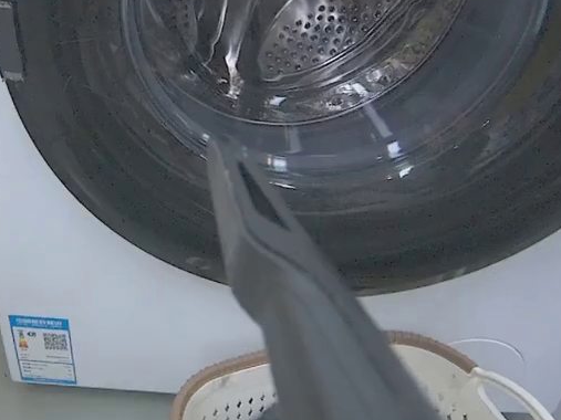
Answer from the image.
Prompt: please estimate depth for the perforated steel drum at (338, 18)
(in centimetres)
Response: 47.5 centimeters.

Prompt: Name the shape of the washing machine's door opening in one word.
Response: Round

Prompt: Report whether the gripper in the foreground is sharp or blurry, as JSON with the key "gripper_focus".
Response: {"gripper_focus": "blurry"}

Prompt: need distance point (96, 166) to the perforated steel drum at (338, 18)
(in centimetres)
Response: 24.0 centimeters.

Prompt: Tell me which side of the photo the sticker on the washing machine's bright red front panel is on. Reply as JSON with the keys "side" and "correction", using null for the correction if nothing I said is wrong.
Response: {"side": "left", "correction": "The washing machine's front panel is white, not bright red."}

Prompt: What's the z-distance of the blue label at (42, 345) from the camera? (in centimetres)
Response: 60.0 centimeters.

